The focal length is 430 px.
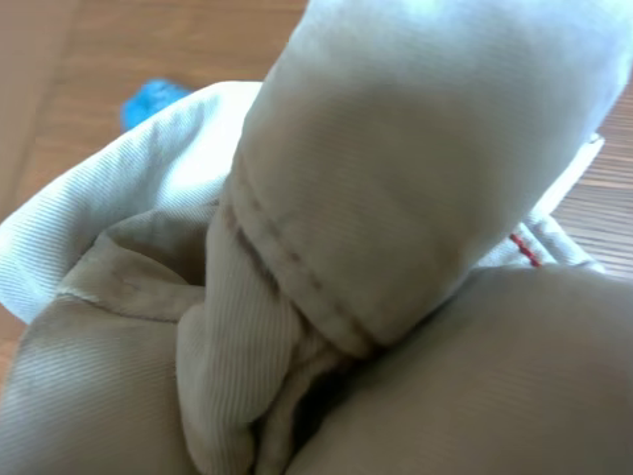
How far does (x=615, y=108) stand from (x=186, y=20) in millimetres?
351

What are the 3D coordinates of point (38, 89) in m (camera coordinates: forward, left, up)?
(0.389, 0.264, 0.141)

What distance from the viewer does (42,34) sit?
40.5cm

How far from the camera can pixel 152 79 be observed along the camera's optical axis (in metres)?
0.37

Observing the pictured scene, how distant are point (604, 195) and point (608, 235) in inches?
1.06

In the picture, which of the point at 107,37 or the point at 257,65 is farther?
the point at 107,37

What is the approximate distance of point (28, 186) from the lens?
366 millimetres

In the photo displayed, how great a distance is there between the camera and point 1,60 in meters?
0.41

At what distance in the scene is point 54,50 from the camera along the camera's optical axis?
0.40 m

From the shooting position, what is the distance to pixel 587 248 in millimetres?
288

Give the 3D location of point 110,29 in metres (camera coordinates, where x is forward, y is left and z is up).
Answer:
(0.395, 0.197, 0.198)

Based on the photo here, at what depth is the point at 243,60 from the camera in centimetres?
36.3

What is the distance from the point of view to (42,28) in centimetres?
40.7

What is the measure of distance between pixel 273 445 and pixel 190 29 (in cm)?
40.0

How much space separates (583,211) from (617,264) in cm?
3.9

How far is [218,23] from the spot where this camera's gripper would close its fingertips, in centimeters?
37.0

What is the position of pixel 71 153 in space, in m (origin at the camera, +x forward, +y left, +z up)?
(0.368, 0.219, 0.075)

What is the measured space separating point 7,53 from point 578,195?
52.2cm

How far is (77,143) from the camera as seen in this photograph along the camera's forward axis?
0.37 m

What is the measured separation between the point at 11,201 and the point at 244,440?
40.3 cm

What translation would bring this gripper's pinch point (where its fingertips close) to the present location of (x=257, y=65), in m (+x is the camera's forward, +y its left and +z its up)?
(0.265, 0.043, 0.180)
